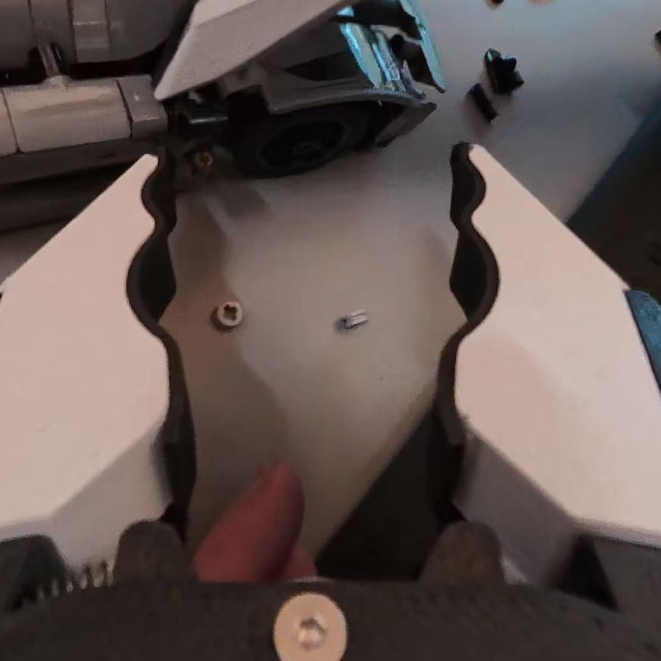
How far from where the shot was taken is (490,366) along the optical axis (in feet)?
0.27

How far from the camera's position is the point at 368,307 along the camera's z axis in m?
0.20

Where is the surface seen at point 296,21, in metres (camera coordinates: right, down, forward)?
(-0.007, -0.062, 0.111)

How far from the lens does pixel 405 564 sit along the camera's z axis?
17.0 cm

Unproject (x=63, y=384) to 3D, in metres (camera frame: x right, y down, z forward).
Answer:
(-0.033, 0.006, 0.077)

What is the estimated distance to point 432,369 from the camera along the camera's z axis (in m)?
0.21

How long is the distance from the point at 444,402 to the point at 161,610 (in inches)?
1.52

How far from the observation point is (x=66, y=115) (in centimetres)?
12.0

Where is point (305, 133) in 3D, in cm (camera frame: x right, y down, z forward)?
(-0.7, -5.8, 16.9)

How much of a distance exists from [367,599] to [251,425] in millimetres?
121

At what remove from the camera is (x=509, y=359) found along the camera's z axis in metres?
0.08

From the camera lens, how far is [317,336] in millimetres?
191

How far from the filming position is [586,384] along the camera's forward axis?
3.11 inches

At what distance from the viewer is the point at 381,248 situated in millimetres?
207
